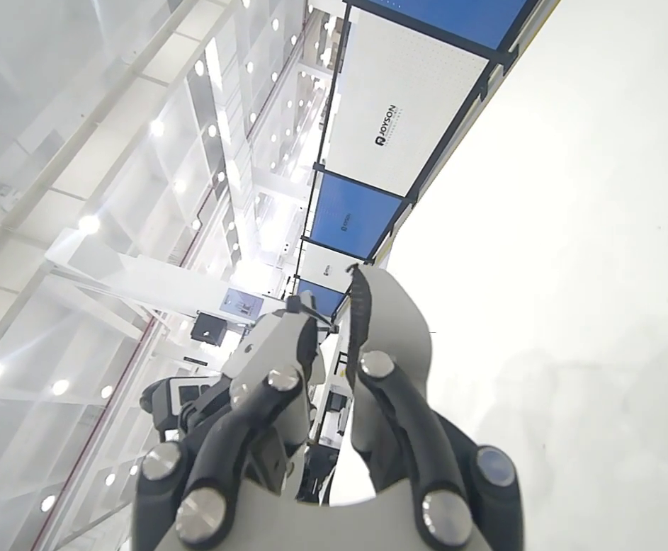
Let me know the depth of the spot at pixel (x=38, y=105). 4.85 m.
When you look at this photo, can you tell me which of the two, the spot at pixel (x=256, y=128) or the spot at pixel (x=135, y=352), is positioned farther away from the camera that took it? The spot at pixel (x=256, y=128).
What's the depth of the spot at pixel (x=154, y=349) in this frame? 6.88 m.
